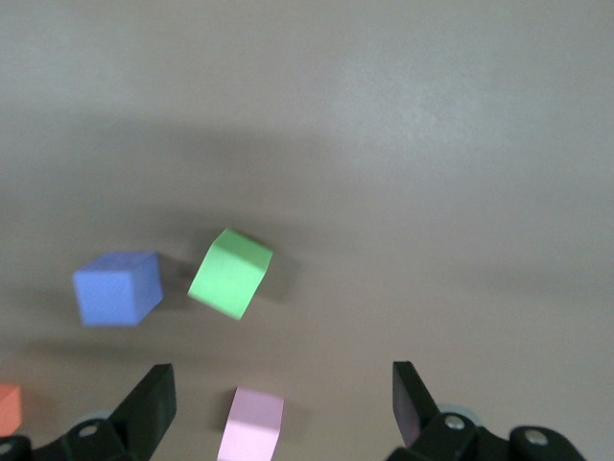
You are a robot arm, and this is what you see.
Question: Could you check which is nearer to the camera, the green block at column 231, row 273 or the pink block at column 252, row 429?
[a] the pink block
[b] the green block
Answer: [b]

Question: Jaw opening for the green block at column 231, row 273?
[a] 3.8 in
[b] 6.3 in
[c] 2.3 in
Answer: [c]

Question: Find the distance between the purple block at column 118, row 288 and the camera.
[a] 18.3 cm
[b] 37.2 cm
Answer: [b]

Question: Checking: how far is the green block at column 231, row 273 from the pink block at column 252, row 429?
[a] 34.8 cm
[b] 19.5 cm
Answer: [b]

